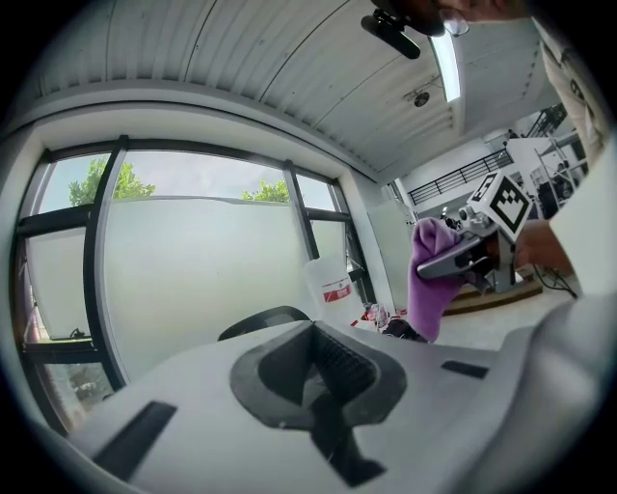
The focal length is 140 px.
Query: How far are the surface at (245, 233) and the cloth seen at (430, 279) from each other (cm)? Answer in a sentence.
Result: The direct distance between the surface at (245, 233) and the cloth seen at (430, 279) works out to 124.3 centimeters.
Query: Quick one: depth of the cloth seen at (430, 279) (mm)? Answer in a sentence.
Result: From the viewpoint of this photo, the cloth seen at (430, 279) is 182 millimeters away.
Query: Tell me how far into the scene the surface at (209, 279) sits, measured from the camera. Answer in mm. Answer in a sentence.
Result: The camera sees the surface at (209, 279) at a depth of 899 millimeters.
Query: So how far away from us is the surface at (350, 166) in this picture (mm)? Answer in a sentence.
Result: Measured from the camera, the surface at (350, 166) is 2222 millimeters away.
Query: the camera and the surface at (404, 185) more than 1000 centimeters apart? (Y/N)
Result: N
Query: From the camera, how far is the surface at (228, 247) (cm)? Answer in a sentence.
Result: The camera sees the surface at (228, 247) at a depth of 104.5 centimeters.
